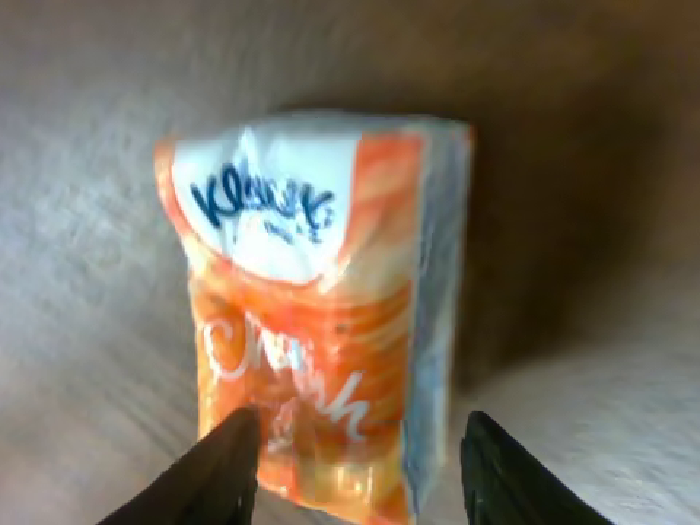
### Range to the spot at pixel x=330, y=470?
0.089 metres

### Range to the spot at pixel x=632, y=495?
0.099 metres

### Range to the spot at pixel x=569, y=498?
0.061 metres

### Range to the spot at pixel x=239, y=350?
0.093 metres

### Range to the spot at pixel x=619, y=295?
0.089 metres

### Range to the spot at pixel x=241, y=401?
0.094 metres

